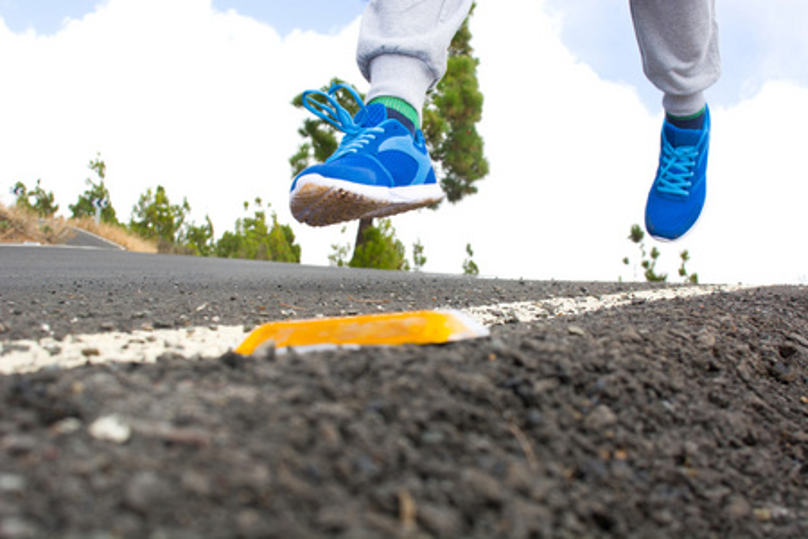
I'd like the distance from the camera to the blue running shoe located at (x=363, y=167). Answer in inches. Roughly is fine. 51 in.
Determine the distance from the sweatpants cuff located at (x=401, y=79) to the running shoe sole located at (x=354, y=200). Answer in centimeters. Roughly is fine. 21 cm.
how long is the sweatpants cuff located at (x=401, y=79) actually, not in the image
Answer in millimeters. 97 mm.
